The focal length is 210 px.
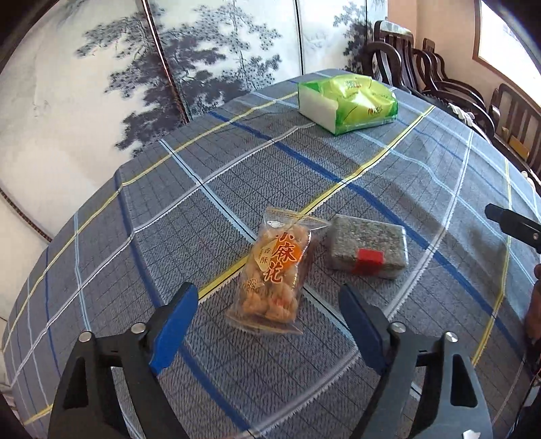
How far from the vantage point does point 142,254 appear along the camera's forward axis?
0.596 feet

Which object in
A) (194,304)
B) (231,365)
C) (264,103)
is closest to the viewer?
(194,304)

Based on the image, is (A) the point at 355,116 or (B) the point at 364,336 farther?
(A) the point at 355,116

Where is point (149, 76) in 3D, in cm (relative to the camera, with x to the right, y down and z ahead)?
(-25.9, -33.1, 30.1)

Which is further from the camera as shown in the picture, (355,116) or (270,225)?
(355,116)

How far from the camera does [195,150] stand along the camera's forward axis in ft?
0.879

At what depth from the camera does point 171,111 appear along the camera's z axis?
399 mm

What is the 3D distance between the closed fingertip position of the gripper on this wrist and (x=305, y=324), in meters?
0.041

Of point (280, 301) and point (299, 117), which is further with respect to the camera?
point (299, 117)

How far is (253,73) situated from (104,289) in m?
0.629

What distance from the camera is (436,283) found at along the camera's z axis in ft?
0.430

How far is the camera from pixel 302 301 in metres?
0.145

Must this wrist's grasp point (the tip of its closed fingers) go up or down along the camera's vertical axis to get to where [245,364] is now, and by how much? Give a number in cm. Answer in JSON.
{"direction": "down", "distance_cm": 5.9}

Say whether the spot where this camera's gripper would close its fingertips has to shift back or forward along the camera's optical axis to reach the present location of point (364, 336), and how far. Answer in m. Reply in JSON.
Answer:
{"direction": "back", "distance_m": 0.054}

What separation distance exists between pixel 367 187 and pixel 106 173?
53.3 centimetres

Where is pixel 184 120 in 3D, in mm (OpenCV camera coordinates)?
(-212, -273, 435)

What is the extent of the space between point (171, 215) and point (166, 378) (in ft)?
0.524

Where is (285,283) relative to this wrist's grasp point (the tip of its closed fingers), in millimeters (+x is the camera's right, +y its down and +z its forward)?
(11, 0, 2)

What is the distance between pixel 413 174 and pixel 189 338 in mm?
281

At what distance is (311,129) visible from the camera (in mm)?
258

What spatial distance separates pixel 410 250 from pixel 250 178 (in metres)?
0.174

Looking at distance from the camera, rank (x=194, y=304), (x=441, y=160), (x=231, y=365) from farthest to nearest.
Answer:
(x=441, y=160) > (x=231, y=365) > (x=194, y=304)

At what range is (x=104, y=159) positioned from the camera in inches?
13.77

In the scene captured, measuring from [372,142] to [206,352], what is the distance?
29.4cm

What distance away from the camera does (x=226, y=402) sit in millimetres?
107

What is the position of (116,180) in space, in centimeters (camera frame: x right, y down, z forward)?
(-25.0, -8.1, 26.7)

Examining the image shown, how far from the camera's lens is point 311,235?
154 millimetres
